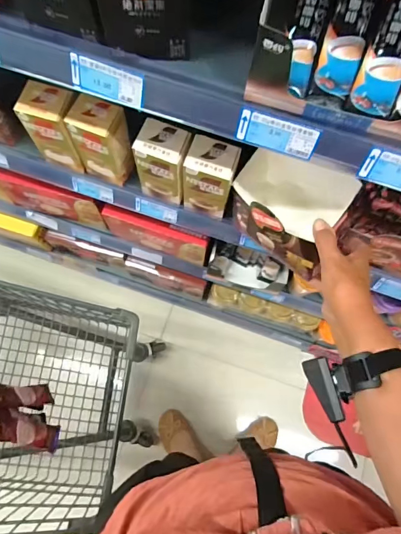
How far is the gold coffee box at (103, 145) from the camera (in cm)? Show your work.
Endpoints: (83, 93), (123, 185)
Real size ≈ 16.4 cm
Size in the image = √((123 − 83)² + (185 − 93)²) = 100 px
Focal length ≈ 370 px
Depth = focal length × real size ÷ size in the image = 370 × 16.4 ÷ 100 = 60.7 cm
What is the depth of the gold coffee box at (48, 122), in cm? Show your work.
Endpoints: (29, 80), (83, 172)
Real size ≈ 17.6 cm
Size in the image = √((83 − 29)² + (172 − 80)²) = 107 px
Depth = focal length × real size ÷ size in the image = 370 × 17.6 ÷ 107 = 60.9 cm
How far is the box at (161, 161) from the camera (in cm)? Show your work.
Endpoints: (161, 121), (161, 200)
Real size ≈ 12.7 cm
Size in the image = 200 − 121 = 79 px
Depth = focal length × real size ÷ size in the image = 370 × 12.7 ÷ 79 = 59.5 cm
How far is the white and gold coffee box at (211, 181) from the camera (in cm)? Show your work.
Endpoints: (217, 140), (196, 211)
Real size ≈ 11.9 cm
Size in the image = √((217 − 196)² + (211 − 140)²) = 74 px
Depth = focal length × real size ÷ size in the image = 370 × 11.9 ÷ 74 = 59.5 cm
